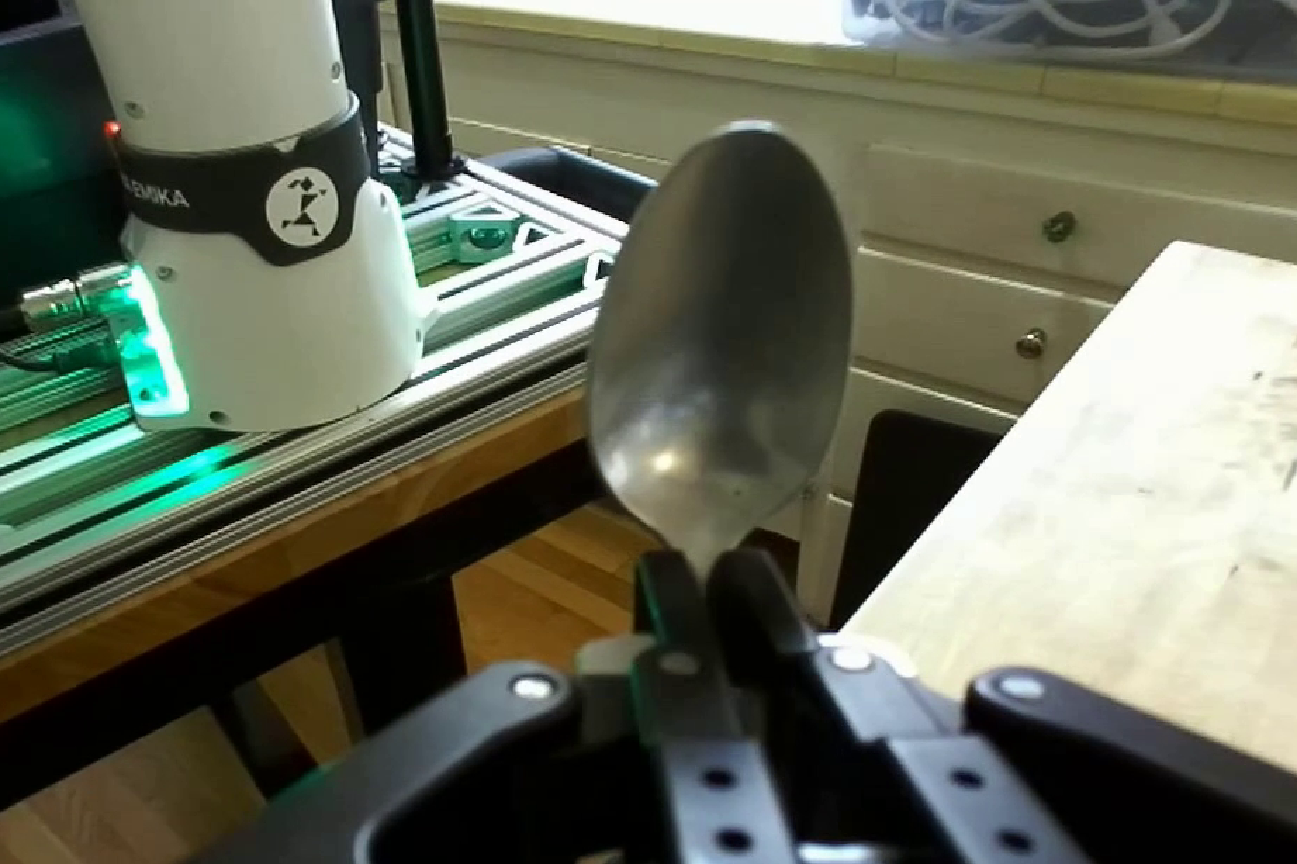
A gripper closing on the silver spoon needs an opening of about 4.3 cm.
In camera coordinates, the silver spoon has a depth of 16.8 cm.
